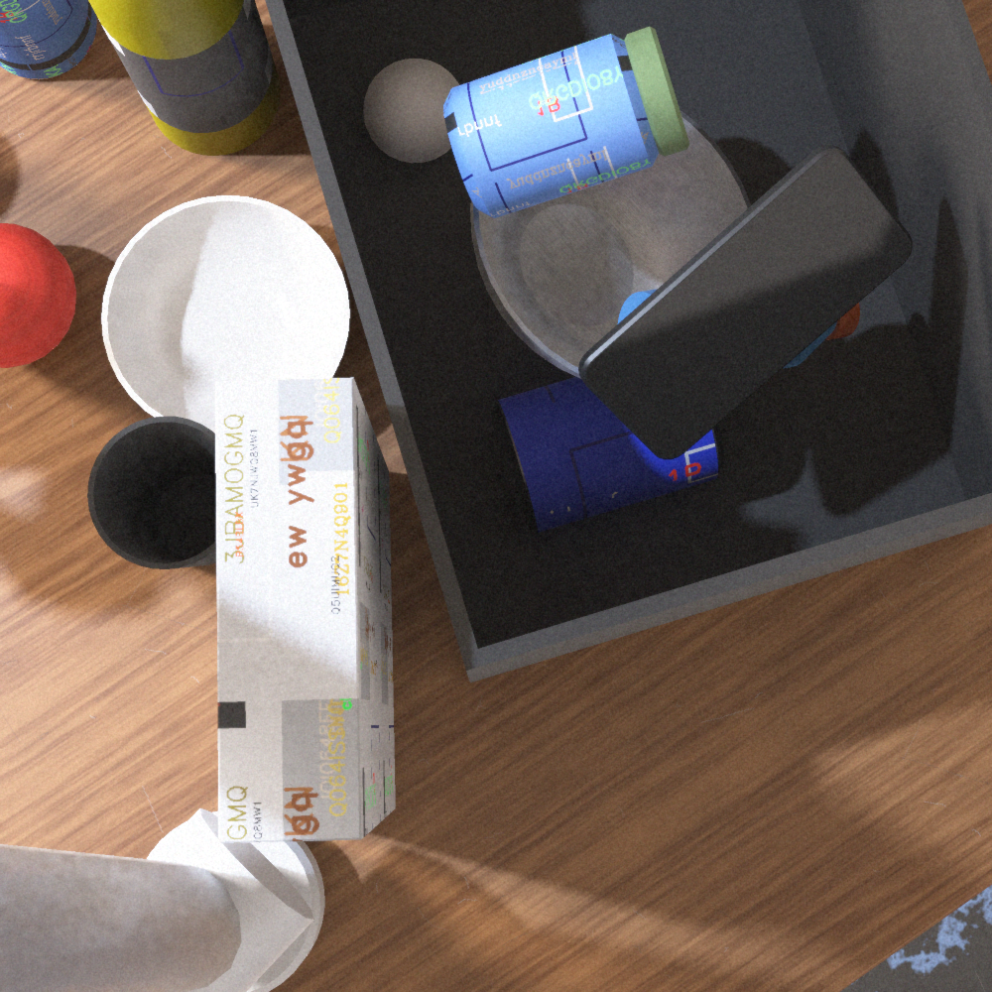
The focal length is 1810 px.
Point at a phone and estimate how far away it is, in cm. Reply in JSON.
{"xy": [747, 304], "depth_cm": 84.5}
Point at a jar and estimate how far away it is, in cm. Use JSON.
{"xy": [564, 122], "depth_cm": 82.3}
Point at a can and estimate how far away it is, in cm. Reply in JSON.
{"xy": [585, 456], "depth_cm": 93.2}
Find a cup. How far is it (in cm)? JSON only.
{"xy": [158, 493], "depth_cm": 99.3}
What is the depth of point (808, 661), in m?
0.995
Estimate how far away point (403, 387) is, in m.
1.010
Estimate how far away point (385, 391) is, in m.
0.789
